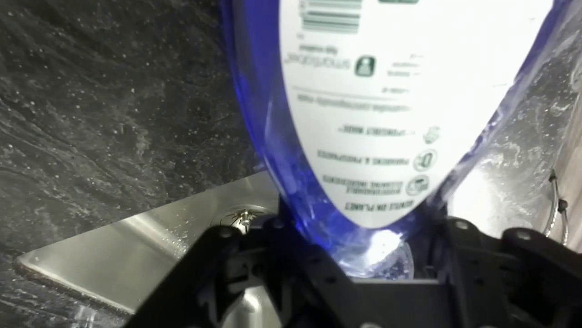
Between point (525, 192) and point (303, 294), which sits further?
point (525, 192)

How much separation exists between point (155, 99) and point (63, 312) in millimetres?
349

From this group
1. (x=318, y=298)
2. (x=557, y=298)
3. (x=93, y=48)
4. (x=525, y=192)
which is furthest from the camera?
(x=525, y=192)

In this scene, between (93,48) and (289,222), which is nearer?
(289,222)

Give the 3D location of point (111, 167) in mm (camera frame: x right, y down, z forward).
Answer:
(-122, 1, 228)

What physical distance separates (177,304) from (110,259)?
14.84 inches

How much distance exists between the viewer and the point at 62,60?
170mm

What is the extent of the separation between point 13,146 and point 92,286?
0.779 ft

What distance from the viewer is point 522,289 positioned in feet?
0.38

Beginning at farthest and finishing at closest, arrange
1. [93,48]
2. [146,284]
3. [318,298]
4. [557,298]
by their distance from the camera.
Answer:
[146,284] > [93,48] > [557,298] > [318,298]

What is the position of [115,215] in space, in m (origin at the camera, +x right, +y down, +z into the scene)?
(-0.141, 0.040, 0.268)

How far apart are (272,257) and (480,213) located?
0.28 metres

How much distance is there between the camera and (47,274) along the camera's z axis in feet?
1.09

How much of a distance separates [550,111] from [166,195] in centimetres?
28.2

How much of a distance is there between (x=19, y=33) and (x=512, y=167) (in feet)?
1.10

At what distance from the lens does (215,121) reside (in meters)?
0.21

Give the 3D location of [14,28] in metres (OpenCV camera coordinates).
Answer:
(-0.129, -0.064, 0.156)

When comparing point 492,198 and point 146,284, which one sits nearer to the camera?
point 492,198

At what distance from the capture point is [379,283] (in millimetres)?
96

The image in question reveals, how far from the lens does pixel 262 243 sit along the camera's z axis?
11.9 cm

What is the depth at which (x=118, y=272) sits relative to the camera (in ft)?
1.37

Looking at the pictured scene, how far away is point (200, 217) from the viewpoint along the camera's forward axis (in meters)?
0.52

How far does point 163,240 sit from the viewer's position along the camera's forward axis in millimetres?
526
